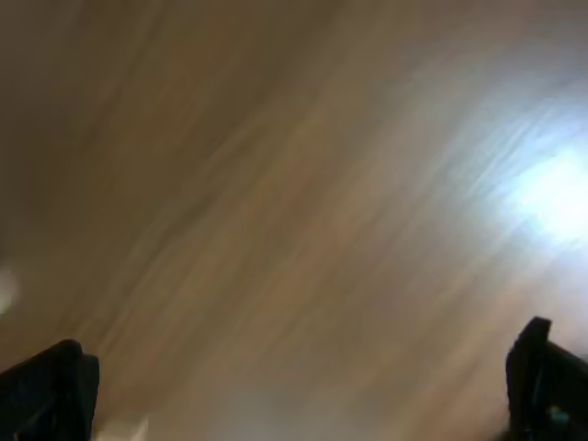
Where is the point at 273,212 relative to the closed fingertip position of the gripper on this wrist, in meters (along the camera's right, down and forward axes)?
(-0.011, -0.040, 0.190)

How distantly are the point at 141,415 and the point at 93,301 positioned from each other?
106 millimetres

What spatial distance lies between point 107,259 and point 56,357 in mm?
227

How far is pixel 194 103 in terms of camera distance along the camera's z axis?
26.3cm

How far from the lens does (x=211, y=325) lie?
0.999 feet

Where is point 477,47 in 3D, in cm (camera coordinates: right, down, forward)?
(12.1, -11.4, 26.3)

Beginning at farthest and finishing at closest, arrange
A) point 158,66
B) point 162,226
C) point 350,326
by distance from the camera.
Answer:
point 350,326 > point 162,226 > point 158,66

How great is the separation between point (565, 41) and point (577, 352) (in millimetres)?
238

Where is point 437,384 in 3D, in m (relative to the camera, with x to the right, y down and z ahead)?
(0.117, 0.134, 0.327)

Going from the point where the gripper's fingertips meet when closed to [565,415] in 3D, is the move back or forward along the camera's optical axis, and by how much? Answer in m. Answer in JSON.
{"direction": "back", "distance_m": 0.019}

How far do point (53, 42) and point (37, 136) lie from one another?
0.063 metres

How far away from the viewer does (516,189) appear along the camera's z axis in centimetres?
28.9

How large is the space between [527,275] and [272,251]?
19.5 cm

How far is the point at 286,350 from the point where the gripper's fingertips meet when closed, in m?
0.228

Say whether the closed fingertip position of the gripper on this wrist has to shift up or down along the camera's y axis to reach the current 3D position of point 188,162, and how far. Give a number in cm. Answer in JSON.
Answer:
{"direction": "up", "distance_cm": 7.5}

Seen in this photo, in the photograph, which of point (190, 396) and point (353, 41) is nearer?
point (353, 41)

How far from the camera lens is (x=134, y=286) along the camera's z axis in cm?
29.4

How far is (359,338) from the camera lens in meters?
0.313

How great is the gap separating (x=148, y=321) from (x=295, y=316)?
4.45 inches

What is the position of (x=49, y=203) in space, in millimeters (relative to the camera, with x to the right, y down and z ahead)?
(-174, -12, 275)

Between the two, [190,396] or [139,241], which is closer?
[139,241]

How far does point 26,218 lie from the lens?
10.92 inches

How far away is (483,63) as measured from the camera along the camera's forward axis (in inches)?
10.47

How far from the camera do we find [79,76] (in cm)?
25.6

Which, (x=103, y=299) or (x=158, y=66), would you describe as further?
(x=103, y=299)

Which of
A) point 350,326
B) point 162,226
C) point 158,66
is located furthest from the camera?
point 350,326

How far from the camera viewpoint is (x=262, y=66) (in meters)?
0.260
